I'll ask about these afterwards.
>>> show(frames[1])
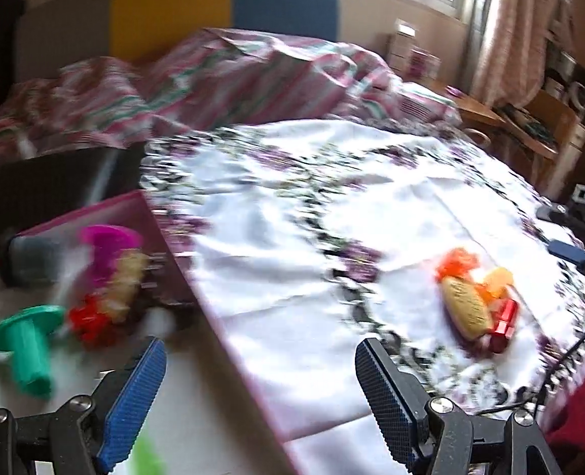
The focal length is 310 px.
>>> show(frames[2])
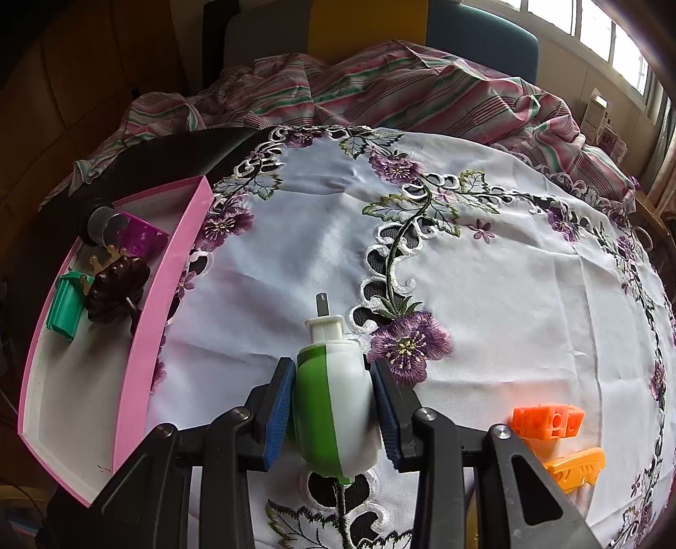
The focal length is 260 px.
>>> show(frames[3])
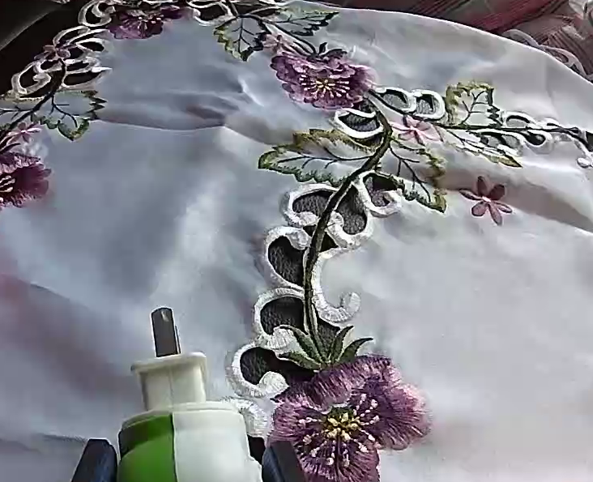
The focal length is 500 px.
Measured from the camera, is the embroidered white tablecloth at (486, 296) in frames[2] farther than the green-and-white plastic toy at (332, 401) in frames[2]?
yep
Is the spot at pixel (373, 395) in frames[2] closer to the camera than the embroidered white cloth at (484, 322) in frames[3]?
yep
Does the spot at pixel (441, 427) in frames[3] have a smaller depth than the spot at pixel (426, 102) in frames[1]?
yep
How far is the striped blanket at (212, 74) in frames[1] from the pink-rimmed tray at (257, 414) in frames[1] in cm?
68.1
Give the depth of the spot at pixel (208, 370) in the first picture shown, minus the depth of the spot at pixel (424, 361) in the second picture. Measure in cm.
4.2
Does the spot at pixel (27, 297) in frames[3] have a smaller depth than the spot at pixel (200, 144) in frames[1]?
yep
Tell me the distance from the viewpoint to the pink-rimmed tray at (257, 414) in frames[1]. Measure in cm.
16.9
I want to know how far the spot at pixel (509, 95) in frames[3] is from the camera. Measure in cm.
31.6
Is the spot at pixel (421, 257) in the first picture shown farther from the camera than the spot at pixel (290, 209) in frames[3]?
yep
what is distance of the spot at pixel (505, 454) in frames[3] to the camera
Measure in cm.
16.0
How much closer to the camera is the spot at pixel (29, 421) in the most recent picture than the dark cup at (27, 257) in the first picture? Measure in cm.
5.5
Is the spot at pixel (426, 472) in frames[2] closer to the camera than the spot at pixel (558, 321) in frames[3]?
yep
